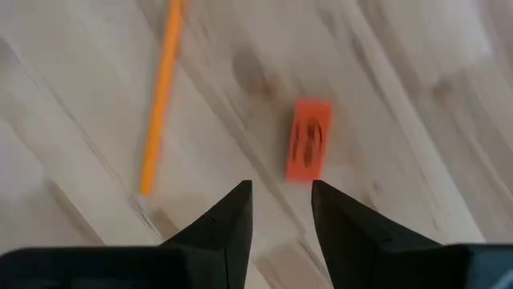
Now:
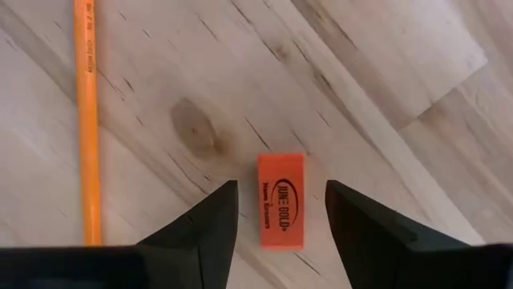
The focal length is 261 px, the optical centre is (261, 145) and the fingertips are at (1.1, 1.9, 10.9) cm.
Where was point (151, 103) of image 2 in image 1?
[220, 48]
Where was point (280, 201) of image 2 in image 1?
[307, 140]
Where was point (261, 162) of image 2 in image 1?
[298, 107]
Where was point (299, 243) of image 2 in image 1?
[315, 178]
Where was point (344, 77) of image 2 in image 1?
[375, 46]
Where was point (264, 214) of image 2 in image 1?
[293, 150]
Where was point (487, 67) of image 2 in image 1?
[491, 57]
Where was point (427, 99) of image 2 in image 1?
[438, 75]
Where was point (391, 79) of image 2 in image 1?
[412, 52]
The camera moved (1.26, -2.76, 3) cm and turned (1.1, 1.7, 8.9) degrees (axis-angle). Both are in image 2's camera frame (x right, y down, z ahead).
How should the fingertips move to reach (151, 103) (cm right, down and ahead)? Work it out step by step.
Match in image 1: (220, 48)
Lens distortion: small
Without the rotation = (220, 48) rotated by (-1.1, -1.7, -8.9) degrees = (198, 61)
Parallax in x = 198 - 151 = 47 px
Pixels from centre = 198 - 261 = -63 px
Depth = (focal length × move right - pixels from centre × move ahead) / parallax = (261 × 1.26 - (-63) × 3) / 47 = (328.86 - (-189)) / 47 = 517.86 / 47 = 11.0 cm
Right of the camera = (x - centre x) × depth / focal length = (151 - 261) × 11.0 / 261 = -4.6 cm
Down from the camera = (y - centre y) × depth / focal length = (103 - 145) × 11.0 / 261 = -1.8 cm
From the fingertips = (right, down, depth) - fingertips = (-4.6, -1.8, 11.0) - (1.1, 1.9, 10.9) = (-5.7, -3.7, 0.1) cm
Between the fingers? no
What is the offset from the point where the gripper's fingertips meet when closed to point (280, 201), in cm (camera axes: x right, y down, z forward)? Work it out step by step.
Match in image 1: (307, 140)
Lens distortion: small
Without the rotation = (307, 140) rotated by (-1.1, -1.7, -8.9) degrees = (298, 139)
Parallax in y = 139 - 201 = -62 px
Pixels from centre = 139 - 145 = -6 px
Depth = (focal length × move down - pixels from centre × move ahead) / parallax = (261 × (-2.76) - (-6) × 3) / (-62) = (-720.36 - (-18)) / (-62) = -702.36 / (-62) = 11.3 cm
Right of the camera = (x - centre x) × depth / focal length = (280 - 261) × 11.3 / 261 = 0.8 cm
Down from the camera = (y - centre y) × depth / focal length = (201 - 145) × 11.3 / 261 = 2.4 cm
From the fingertips = (right, down, depth) - fingertips = (0.8, 2.4, 11.3) - (1.1, 1.9, 10.9) = (-0.3, 0.5, 0.4) cm
Between the fingers? yes
